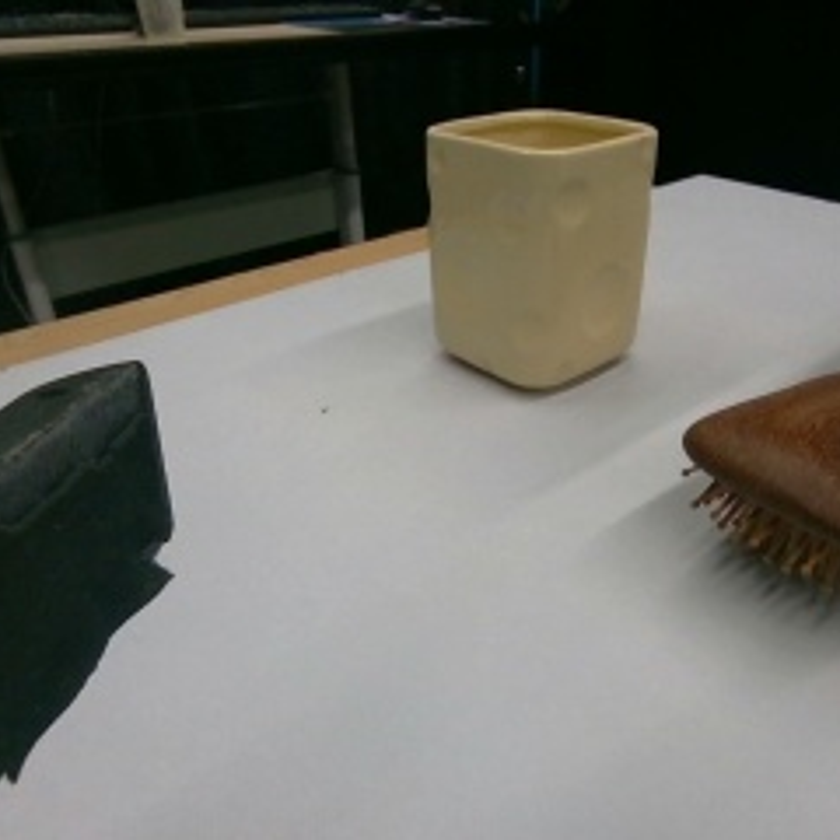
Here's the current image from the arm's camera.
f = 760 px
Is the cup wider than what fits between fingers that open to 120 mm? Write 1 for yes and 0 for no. 0
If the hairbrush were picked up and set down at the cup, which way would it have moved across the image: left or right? Left.
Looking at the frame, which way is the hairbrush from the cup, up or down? Down.
